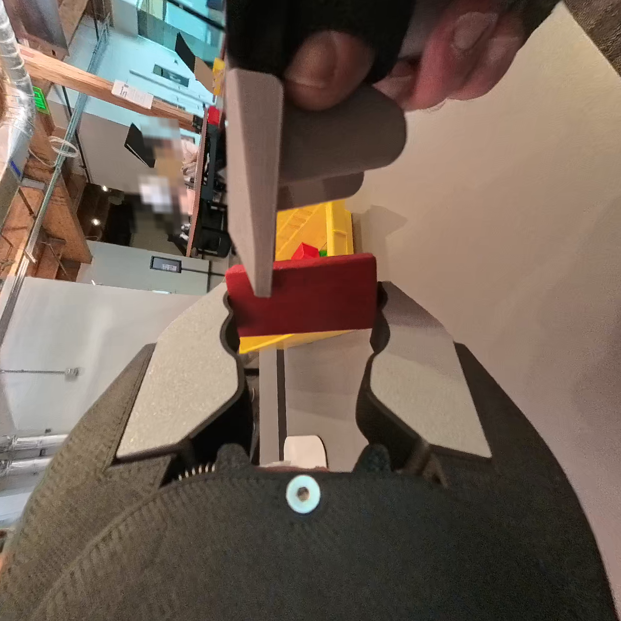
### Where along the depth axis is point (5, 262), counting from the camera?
3179mm

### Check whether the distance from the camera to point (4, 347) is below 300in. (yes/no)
yes

